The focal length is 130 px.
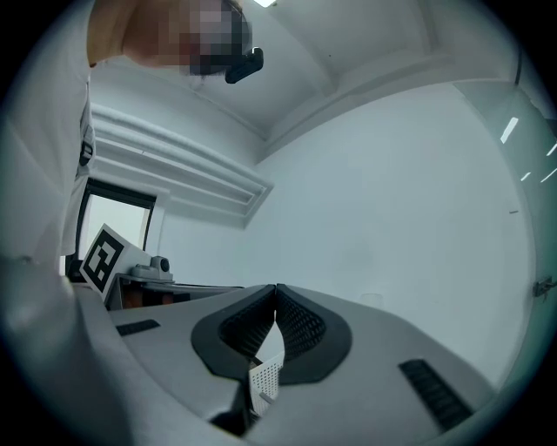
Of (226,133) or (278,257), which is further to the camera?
(226,133)

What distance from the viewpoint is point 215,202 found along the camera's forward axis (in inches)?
54.74

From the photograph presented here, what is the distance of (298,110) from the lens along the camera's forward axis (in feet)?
5.335

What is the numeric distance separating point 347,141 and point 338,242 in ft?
2.574

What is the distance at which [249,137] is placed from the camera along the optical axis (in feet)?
6.134

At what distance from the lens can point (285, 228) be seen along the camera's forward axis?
45.23 inches

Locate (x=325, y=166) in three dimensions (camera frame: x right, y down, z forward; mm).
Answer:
(371, -441, 993)

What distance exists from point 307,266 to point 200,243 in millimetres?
1051

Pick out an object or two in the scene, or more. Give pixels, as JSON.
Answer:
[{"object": "basket", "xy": [265, 379]}]

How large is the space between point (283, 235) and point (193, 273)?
3.112 ft

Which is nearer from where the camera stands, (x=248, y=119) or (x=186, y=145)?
(x=186, y=145)

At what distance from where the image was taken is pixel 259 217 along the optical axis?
1444 mm

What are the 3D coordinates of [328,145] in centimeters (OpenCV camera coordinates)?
(42.3, -64.7, 100.5)

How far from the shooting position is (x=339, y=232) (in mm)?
814

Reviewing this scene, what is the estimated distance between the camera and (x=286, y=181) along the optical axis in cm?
127.4

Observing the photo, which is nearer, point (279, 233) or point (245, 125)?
point (279, 233)

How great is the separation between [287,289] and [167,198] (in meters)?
1.467

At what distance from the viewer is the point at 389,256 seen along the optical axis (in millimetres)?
588
